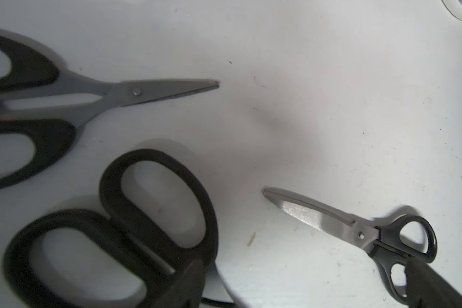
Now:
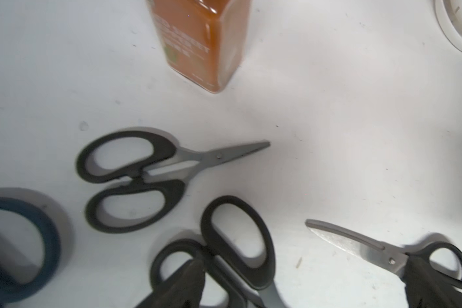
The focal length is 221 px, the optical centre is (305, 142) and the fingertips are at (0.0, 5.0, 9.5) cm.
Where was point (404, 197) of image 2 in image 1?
[378, 166]
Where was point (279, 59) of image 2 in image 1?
out of view
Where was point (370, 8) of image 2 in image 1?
out of view
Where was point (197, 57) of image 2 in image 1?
out of view
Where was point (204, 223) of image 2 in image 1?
[107, 187]
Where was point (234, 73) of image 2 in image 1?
out of view
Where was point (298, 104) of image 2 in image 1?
[263, 39]
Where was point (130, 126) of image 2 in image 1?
out of view
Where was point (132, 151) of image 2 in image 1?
out of view
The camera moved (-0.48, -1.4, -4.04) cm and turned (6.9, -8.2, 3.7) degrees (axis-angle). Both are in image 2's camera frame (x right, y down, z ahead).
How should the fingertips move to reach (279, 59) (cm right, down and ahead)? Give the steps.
Same point in image 1: out of view, so can't triangulate
Estimated depth ≈ 20.2 cm
Right of the camera ≈ -2.4 cm
Down from the camera ≈ -7.1 cm
From the fingertips = (right, down, depth) - fingertips = (-2.4, -7.1, 20.2) - (0.0, 5.0, 9.5) = (-2.4, -12.1, 10.7) cm
Is that point where the fingertips would close? no
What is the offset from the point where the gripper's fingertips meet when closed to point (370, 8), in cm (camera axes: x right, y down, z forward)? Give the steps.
Same point in image 1: out of view, so can't triangulate
Estimated depth ≈ 26.0 cm
Right of the camera ≈ 7.7 cm
Down from the camera ≈ -14.8 cm
From the fingertips = (right, down, depth) - fingertips = (7.7, -14.8, 26.0) - (0.0, 5.0, 9.5) = (7.7, -19.8, 16.5) cm
Is that point where the fingertips would close? no
